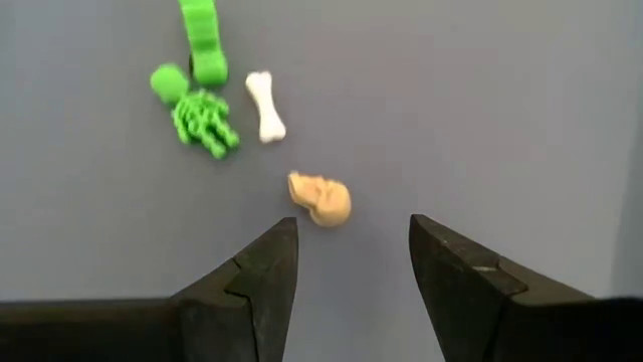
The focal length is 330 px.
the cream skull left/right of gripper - left
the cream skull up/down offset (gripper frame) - up: 1.0 cm
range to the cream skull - 11.4 cm
